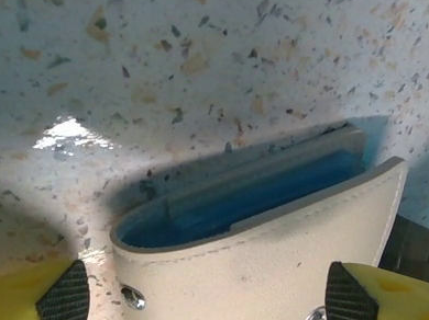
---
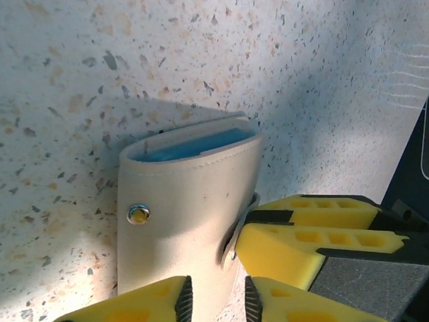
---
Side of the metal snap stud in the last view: left.
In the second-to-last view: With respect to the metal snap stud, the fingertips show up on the right side of the frame.
